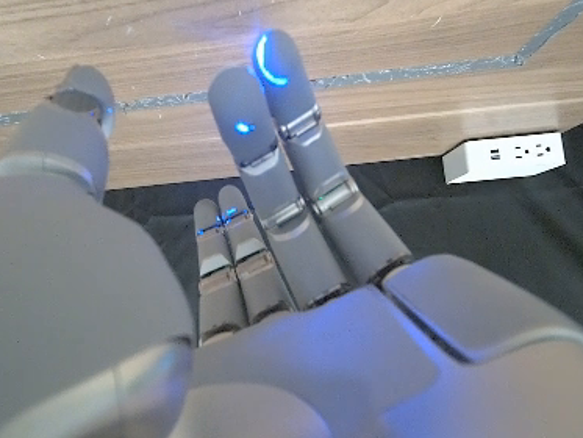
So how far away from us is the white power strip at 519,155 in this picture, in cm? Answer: 51.1 cm from the camera.
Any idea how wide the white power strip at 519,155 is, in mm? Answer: Close to 57 mm.
